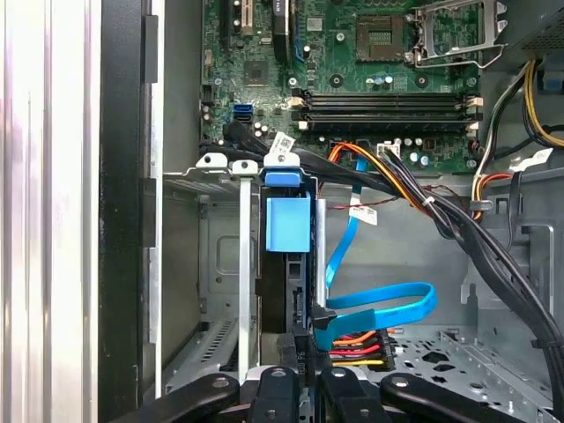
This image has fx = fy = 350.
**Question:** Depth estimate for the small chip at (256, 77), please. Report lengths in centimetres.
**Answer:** It's roughly 31.0cm from the lens.

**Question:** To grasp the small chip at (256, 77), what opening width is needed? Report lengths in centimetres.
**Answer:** Best guess: 2.1cm.

